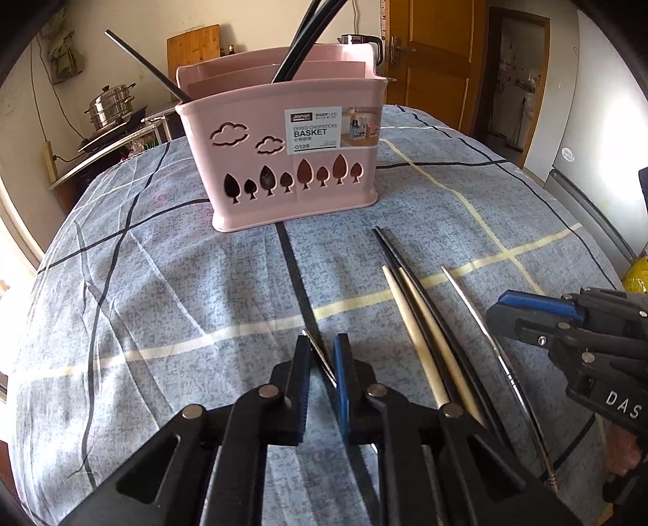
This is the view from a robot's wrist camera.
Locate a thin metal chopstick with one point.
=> (320,356)
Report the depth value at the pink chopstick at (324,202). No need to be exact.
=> I can't see the pink chopstick here.
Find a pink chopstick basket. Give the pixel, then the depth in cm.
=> (284,162), 16cm
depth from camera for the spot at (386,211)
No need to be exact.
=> Around 20cm.
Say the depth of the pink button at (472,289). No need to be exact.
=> I don't see a pink button.
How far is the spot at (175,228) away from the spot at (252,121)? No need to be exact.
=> Around 12cm.
